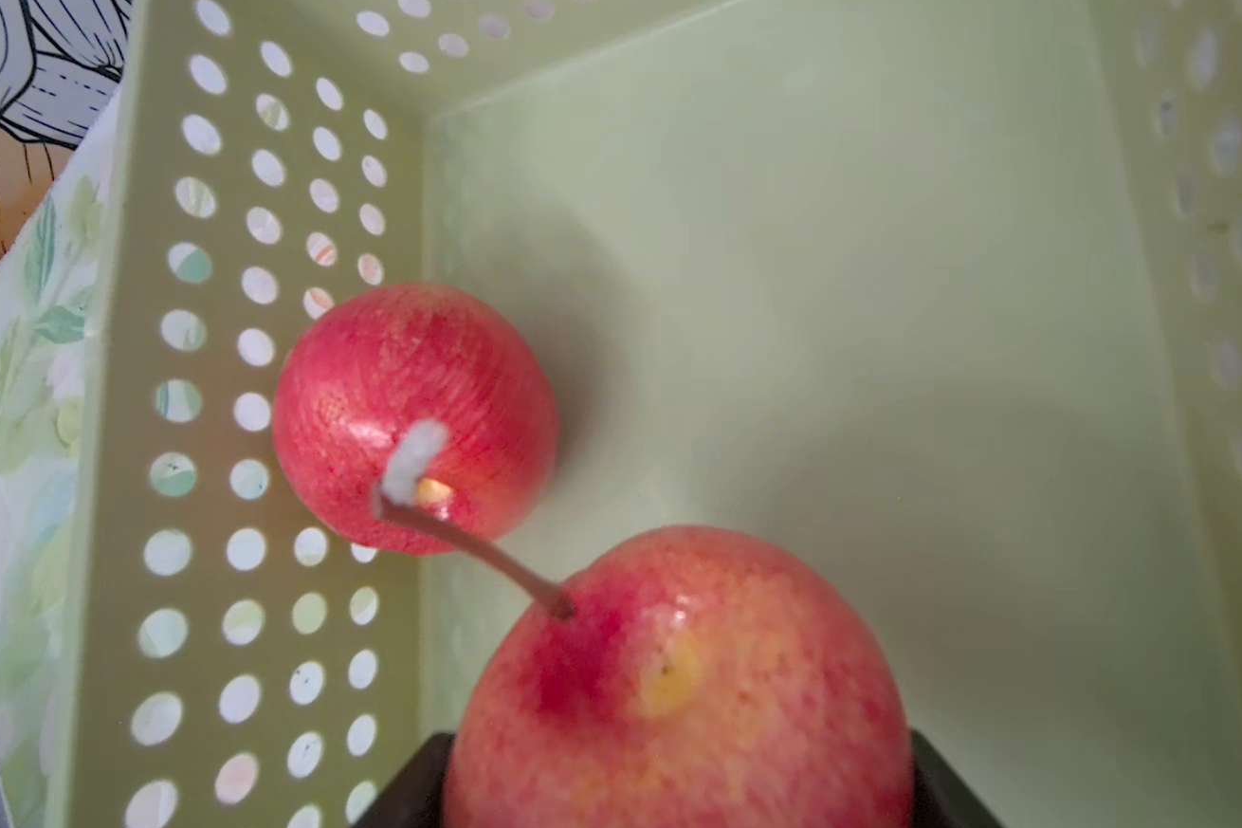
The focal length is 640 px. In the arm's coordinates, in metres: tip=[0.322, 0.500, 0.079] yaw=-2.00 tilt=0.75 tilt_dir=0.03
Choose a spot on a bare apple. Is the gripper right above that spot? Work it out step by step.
Bare apple: at (676, 745)
Spot straight below the gripper: (678, 757)
Offset right in the picture ≈ 0.010 m
Offset up in the picture ≈ 0.010 m
Picture right, in the arm's axes = (cos(yaw), sin(yaw)) = (cos(-2.00), sin(-2.00)) = (-0.416, -0.909)
Picture up, in the arm's axes = (-sin(yaw), cos(yaw)) = (0.909, -0.416)
Move = offset right × picture right + offset up × picture up = 0.010 × (-0.416, -0.909) + 0.010 × (0.909, -0.416) = (0.005, -0.013) m
Target = tip + move = (0.322, 0.500) + (0.005, -0.013) = (0.327, 0.487) m
Length of the move = √(0.005² + (-0.013)²) = 0.014 m
Lined up (within 0.02 m)? 0.014 < 0.02, so yes
